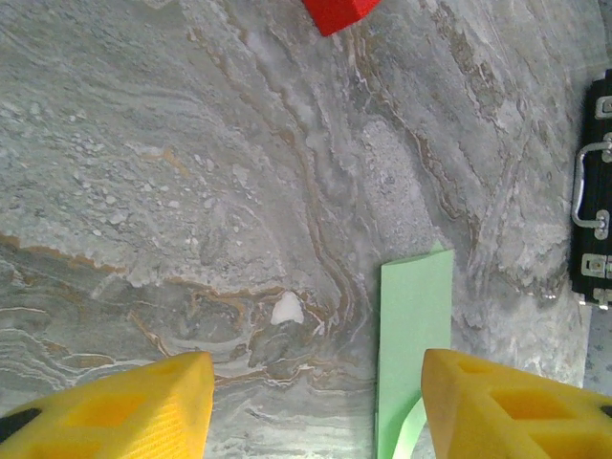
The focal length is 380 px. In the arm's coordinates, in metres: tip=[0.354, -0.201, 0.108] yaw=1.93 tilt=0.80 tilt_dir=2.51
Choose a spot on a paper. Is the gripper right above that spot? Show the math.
Paper: pixel (415, 284)
Going straight down, the gripper lands at: (178, 303)
Gap right in the picture ≈ 0.174 m
Gap up in the picture ≈ -0.013 m, ignoring height (the point only appears above the landing spot because of the viewpoint)
Picture right, in the arm's axes = (cos(yaw), sin(yaw)) = (cos(1.93), sin(1.93)) = (-0.352, 0.936)
Picture up, in the arm's axes = (-sin(yaw), cos(yaw)) = (-0.936, -0.352)
Move = gap right × picture right + gap up × picture up = 0.174 × (-0.352, 0.936) + (-0.013) × (-0.936, -0.352) = (-0.049, 0.167) m
Target = tip + move = (0.354, -0.201) + (-0.049, 0.167) = (0.305, -0.034) m
Length of the move = √((-0.049)² + 0.167²) = 0.174 m
Lined up (within 0.02 m)? 0.174 ≥ 0.02, so no
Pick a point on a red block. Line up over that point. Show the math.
Red block: pixel (332, 14)
Going straight down, the gripper lands at: (178, 303)
Gap right in the picture ≈ 0.075 m
Gap up in the picture ≈ 0.141 m
Picture right, in the arm's axes = (cos(yaw), sin(yaw)) = (cos(1.93), sin(1.93)) = (-0.352, 0.936)
Picture up, in the arm's axes = (-sin(yaw), cos(yaw)) = (-0.936, -0.352)
Move = gap right × picture right + gap up × picture up = 0.075 × (-0.352, 0.936) + 0.141 × (-0.936, -0.352) = (-0.158, 0.021) m
Target = tip + move = (0.354, -0.201) + (-0.158, 0.021) = (0.196, -0.180) m
Length of the move = √((-0.158)² + 0.021²) = 0.159 m
Already lined up (within 0.02 m)? 0.159 ≥ 0.02, so no
